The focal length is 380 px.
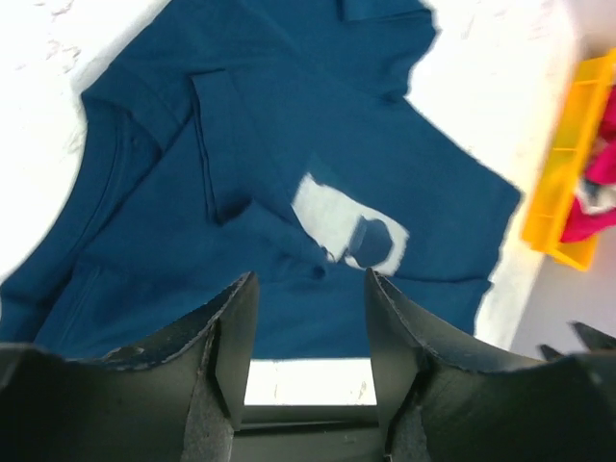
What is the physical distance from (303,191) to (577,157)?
0.554m

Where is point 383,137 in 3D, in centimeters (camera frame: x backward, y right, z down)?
(-39.9, 7.4, -10.1)

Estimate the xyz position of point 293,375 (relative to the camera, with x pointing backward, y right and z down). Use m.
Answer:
(-0.404, -0.022, 0.154)

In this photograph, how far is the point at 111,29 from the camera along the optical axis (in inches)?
9.17

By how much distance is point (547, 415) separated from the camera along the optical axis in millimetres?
38

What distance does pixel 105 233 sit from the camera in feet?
0.842

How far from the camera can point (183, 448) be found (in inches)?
2.77

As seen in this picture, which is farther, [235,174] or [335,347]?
[335,347]

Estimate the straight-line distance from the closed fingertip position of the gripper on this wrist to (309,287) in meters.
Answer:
0.237

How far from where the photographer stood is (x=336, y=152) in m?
0.366

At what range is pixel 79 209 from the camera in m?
0.245

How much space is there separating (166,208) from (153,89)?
83 mm

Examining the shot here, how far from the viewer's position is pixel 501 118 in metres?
0.544

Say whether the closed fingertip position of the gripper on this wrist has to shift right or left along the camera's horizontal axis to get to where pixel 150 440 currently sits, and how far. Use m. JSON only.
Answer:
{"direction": "left", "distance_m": 0.024}

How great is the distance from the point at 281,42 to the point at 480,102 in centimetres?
31.9

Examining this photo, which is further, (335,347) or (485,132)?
(485,132)

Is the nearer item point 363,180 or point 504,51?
point 363,180

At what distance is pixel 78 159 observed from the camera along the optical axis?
23.9 cm

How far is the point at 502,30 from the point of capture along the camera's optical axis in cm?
49.3

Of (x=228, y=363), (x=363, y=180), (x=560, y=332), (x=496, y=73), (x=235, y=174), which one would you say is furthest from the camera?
(x=560, y=332)

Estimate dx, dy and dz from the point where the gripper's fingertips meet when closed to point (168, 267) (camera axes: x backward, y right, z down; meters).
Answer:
(-0.140, -0.109, 0.008)

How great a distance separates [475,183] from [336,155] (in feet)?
0.885

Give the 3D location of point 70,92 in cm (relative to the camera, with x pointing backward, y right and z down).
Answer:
(-22.8, -14.8, -8.5)

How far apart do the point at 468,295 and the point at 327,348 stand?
284 millimetres

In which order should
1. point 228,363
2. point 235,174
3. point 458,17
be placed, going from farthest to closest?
point 458,17 > point 235,174 > point 228,363

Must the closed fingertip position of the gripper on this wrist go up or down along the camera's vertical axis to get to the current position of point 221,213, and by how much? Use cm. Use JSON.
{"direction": "up", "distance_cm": 3.4}

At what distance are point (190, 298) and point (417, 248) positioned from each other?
0.297 meters
